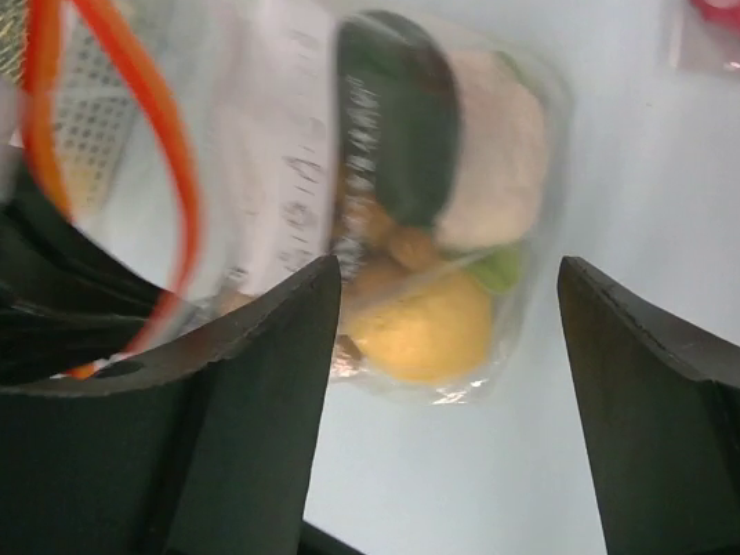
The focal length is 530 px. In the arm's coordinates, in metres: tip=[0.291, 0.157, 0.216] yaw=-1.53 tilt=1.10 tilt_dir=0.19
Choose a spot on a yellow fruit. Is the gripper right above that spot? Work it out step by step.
Yellow fruit: pixel (428, 337)
Where the gripper would land: (522, 296)
Error right in the image ≈ -0.042 m
Error up in the image ≈ -0.023 m
Image right, in the arm's axes = (cos(yaw), sin(yaw)) = (cos(-1.53), sin(-1.53)) = (0.041, -0.999)
Image up, in the arm's axes = (-sin(yaw), cos(yaw)) = (0.999, 0.041)
Move = error right × image right + error up × image up = -0.042 × (0.041, -0.999) + (-0.023) × (0.999, 0.041) = (-0.025, 0.041) m
Goal = tip + move = (0.291, 0.157) + (-0.025, 0.041) = (0.266, 0.198) m
Distance to move = √((-0.025)² + 0.041²) = 0.048 m
Lined up (within 0.02 m)? 0.048 ≥ 0.02, so no
